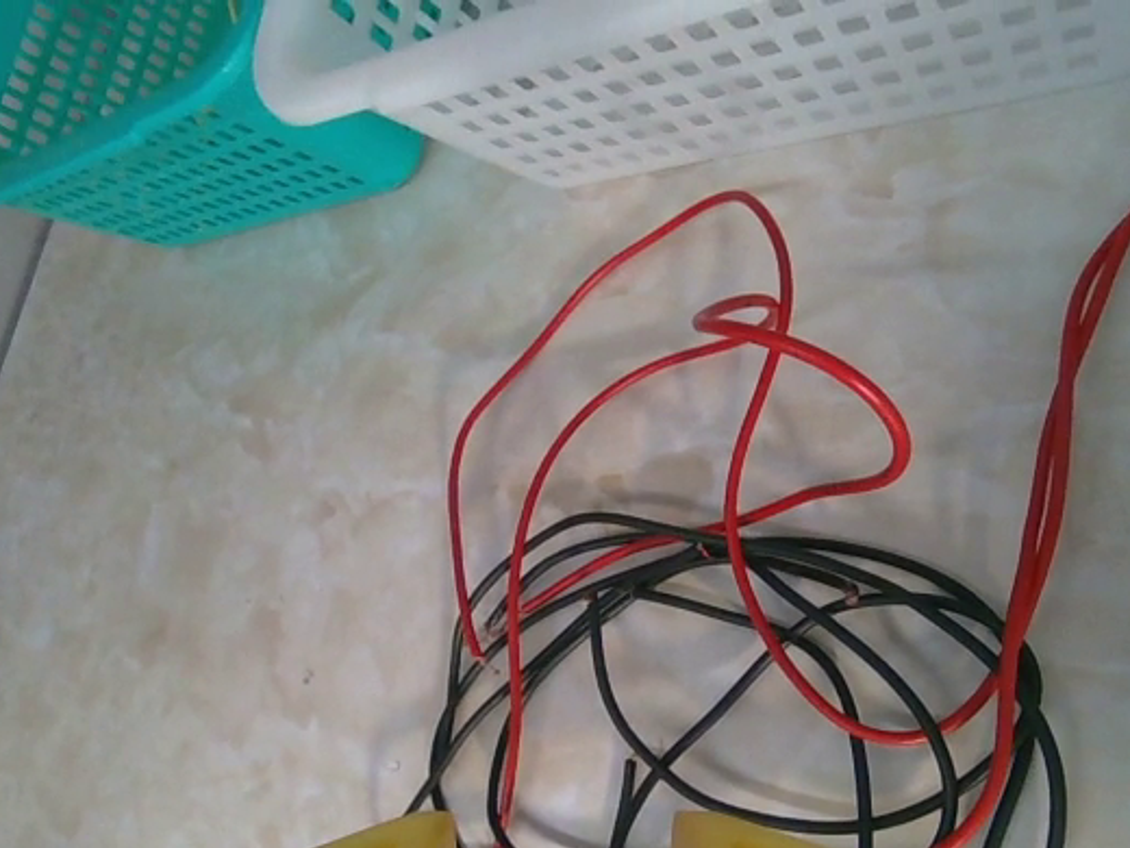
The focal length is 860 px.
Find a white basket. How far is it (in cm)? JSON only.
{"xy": [570, 92], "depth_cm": 22.9}
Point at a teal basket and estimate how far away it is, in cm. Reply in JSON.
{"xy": [116, 118], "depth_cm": 29.9}
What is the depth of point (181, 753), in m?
0.356
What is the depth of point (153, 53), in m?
0.470
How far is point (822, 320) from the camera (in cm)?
24.5
